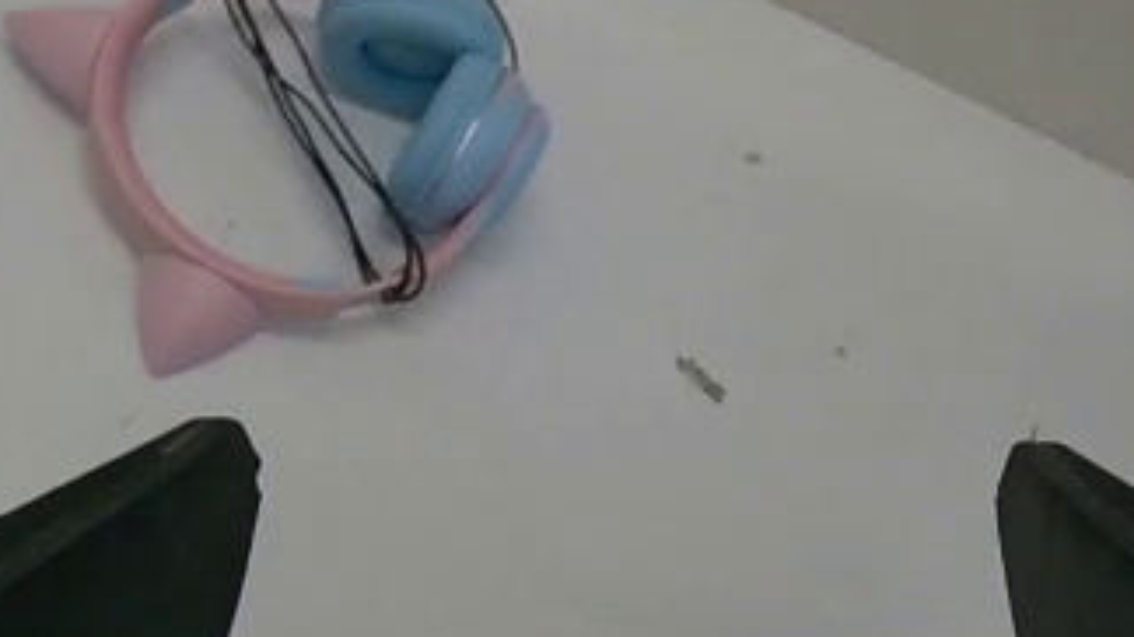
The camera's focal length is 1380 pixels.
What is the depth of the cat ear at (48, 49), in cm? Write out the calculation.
True size ≈ 3.9 cm
Edges: (7, 36), (93, 63)
Size in the image = √((93 - 7)² + (63 - 36)²) = 90 px
Depth = focal length × true size / size in the image = 1380 × 3.9 / 90 = 59.8 cm
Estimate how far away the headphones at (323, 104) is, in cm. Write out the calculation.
True size ≈ 19.1 cm
Edges: (102, 198), (505, 27)
Size in the image = √((505 - 102)² + (198 - 27)²) = 438 px
Depth = focal length × true size / size in the image = 1380 × 19.1 / 438 = 60.2 cm
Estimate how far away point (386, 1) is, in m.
0.614
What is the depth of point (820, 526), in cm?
67.8
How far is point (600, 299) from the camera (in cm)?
68.1
